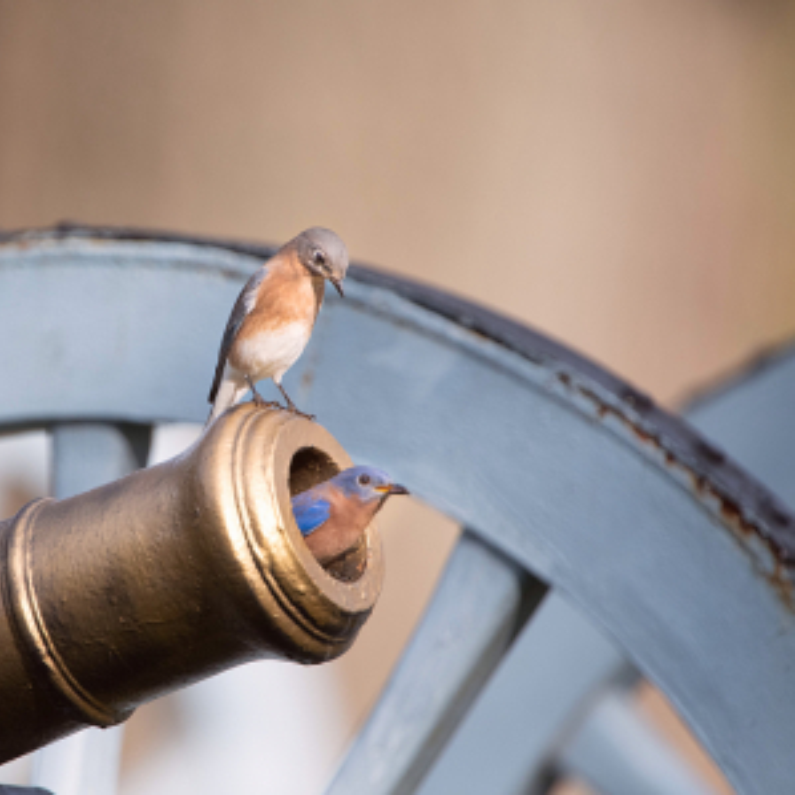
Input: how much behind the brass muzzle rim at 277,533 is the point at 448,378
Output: 0.350 meters
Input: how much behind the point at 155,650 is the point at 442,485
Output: 0.294 meters
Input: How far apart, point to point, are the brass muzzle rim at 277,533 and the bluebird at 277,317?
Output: 0.182 meters
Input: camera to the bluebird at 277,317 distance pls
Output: 1.202 meters
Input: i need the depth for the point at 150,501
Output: 1.121 meters
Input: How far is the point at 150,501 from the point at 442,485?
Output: 0.369 meters
